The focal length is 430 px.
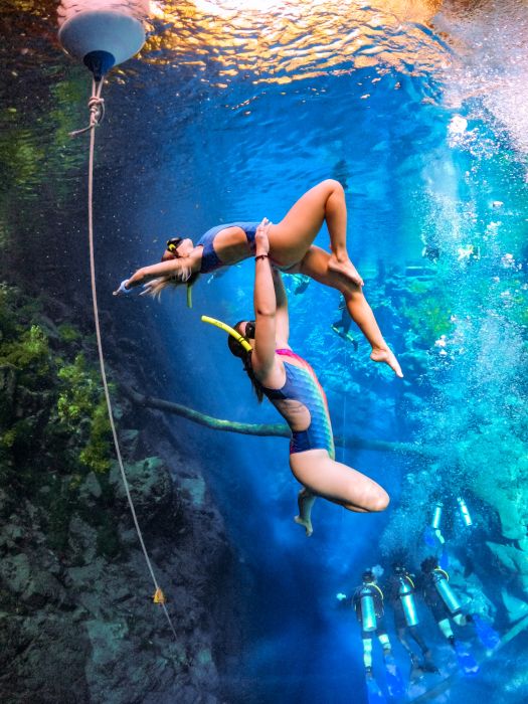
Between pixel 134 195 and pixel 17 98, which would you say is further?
pixel 134 195

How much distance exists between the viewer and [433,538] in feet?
48.0

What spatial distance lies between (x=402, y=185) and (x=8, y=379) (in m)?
16.0

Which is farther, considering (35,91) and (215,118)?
(215,118)

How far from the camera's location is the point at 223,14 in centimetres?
689

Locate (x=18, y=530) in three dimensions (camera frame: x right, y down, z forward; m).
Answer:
(-3.58, 2.61, 6.29)

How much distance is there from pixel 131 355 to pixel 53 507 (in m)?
7.79

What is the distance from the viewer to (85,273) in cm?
1558

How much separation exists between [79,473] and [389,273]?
20837 millimetres

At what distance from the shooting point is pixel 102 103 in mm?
3080

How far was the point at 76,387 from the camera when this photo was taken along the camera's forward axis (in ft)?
28.1

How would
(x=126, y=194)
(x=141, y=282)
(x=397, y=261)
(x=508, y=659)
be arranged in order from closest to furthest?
1. (x=141, y=282)
2. (x=508, y=659)
3. (x=126, y=194)
4. (x=397, y=261)

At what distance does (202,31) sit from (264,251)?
6284 mm

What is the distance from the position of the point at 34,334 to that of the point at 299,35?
24.4 feet

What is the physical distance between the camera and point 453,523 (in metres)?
14.8

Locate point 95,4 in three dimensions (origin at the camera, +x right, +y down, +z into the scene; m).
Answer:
(-1.28, -2.63, 3.26)

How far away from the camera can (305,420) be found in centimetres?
332

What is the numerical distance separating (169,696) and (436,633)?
8.53 m

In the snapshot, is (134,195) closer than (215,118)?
No

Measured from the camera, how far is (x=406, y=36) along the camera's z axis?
8375 mm

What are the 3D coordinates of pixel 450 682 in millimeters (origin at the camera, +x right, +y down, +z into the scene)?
(4496, 7983, 10406)

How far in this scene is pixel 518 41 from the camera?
28.3 feet

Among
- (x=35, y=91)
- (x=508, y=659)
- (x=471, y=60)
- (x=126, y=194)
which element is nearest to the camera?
(x=35, y=91)
